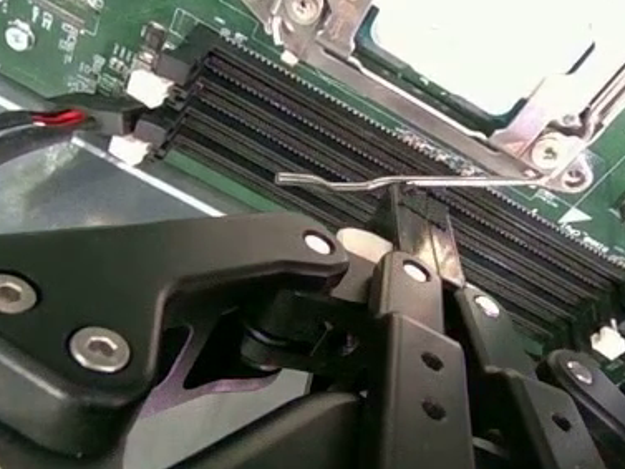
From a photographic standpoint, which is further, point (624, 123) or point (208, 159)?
point (208, 159)

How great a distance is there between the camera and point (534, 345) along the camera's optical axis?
205 millimetres

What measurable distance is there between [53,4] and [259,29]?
0.182 feet

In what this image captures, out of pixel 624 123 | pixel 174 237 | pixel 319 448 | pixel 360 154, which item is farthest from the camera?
pixel 360 154

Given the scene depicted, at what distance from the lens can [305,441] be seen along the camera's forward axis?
3.07 inches

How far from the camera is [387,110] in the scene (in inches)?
6.69

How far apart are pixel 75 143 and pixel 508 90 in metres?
0.121

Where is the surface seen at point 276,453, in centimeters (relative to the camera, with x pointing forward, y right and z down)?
(7.4, -0.4, 2.5)

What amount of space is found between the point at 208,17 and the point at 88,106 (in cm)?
3.8

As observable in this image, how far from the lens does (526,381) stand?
100mm

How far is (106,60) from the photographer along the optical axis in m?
0.183

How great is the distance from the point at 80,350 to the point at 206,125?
0.117 metres

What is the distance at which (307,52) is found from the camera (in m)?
0.162

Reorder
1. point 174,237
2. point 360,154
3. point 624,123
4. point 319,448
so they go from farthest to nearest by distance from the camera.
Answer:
1. point 360,154
2. point 624,123
3. point 174,237
4. point 319,448

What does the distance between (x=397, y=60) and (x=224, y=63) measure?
0.044 metres

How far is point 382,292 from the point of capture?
0.112 meters

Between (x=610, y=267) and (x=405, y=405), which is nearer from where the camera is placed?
(x=405, y=405)

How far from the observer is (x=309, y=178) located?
0.619ft

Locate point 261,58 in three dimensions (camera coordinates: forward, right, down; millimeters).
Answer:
(171, -13, -45)

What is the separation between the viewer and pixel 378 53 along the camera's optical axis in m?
0.158

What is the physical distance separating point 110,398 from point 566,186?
0.453ft

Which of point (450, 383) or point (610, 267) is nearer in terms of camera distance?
point (450, 383)

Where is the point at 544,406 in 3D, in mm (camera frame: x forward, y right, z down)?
(95, 35, 26)
